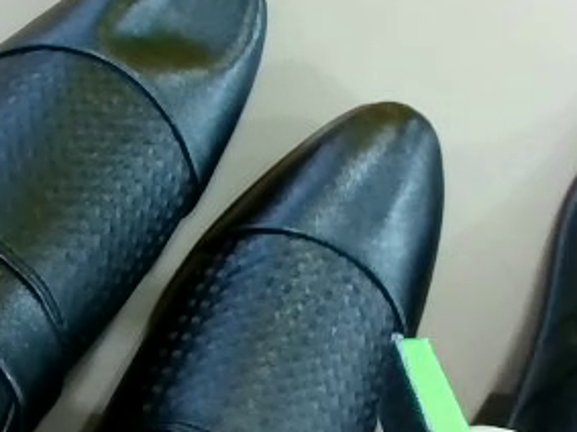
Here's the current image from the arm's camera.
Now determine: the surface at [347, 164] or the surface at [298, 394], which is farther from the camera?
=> The surface at [347, 164]
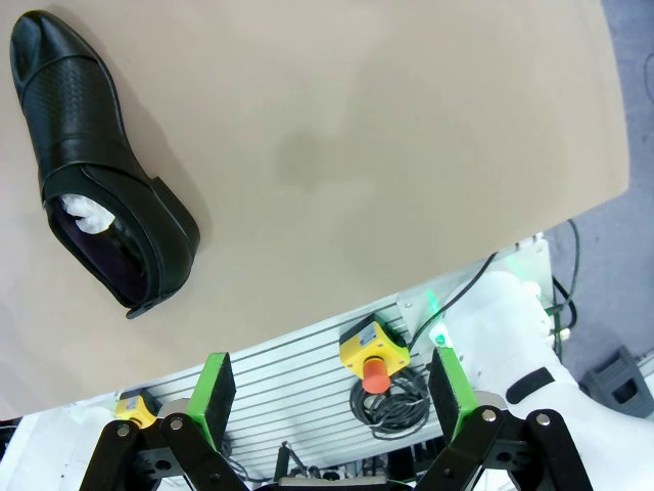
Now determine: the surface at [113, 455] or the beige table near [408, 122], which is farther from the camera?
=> The beige table near [408, 122]
